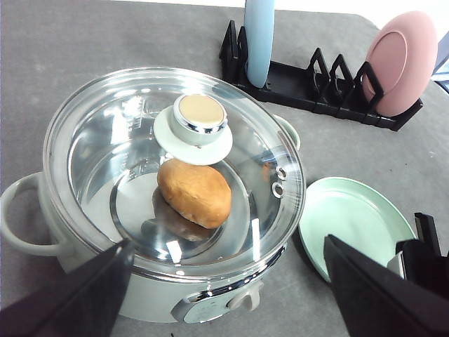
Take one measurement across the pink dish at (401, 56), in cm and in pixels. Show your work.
Real span: about 16.6 cm
Edge pixels: (395, 17), (412, 103)
Apparent span = sqrt((412 - 395)^2 + (103 - 17)^2) = 88 px
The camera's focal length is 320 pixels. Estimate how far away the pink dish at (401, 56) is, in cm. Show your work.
Depth = focal length * real span / apparent span = 320 * 16.6 / 88 = 60.4 cm
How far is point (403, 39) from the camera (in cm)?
58.2
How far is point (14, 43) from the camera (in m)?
0.519
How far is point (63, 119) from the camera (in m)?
0.287
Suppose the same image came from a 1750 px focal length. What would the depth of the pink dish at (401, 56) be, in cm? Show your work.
Depth = focal length * real span / apparent span = 1750 * 16.6 / 88 = 330.1 cm
